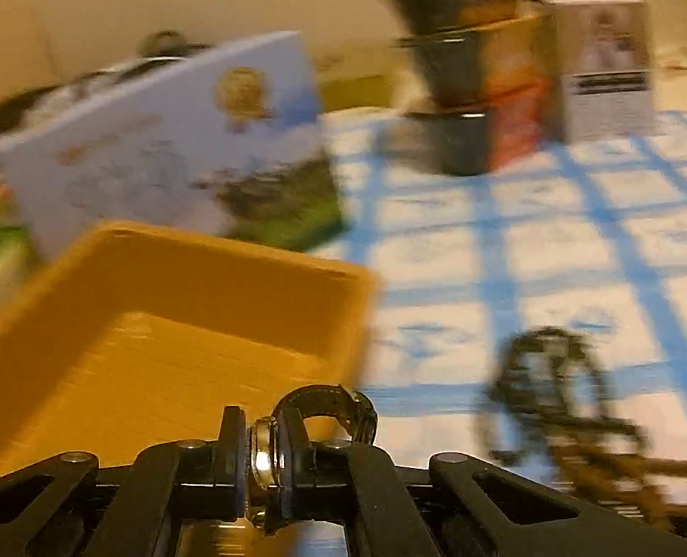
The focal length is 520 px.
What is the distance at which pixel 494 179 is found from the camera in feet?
1.836

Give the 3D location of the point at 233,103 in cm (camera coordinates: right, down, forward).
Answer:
(-8.6, -14.4, 40.8)

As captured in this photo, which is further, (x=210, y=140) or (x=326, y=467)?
(x=210, y=140)

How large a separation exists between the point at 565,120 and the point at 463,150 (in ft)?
0.507

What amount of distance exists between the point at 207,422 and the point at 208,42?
1.136m

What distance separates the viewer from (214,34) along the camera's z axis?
1175mm

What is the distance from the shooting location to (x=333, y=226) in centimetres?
50.4

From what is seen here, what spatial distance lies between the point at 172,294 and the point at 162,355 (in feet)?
0.157

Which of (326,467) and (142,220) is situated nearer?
(326,467)

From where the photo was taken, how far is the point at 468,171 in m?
0.586

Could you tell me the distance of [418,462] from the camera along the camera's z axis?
0.268 metres

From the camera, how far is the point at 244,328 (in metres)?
0.368

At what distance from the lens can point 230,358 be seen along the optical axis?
0.352 metres

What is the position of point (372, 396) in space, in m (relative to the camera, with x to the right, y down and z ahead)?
(0.019, 0.072, 0.318)

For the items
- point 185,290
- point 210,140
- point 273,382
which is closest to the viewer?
point 273,382

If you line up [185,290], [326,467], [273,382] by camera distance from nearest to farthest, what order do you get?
[326,467] → [273,382] → [185,290]

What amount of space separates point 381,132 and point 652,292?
486 millimetres

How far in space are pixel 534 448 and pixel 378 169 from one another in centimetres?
45.6

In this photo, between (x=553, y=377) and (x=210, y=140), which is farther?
(x=210, y=140)

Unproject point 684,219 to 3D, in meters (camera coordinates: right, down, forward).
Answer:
(0.320, -0.055, 0.415)

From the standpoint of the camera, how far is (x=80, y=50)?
1220mm

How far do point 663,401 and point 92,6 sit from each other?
4.759ft

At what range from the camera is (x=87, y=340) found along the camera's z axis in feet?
1.113
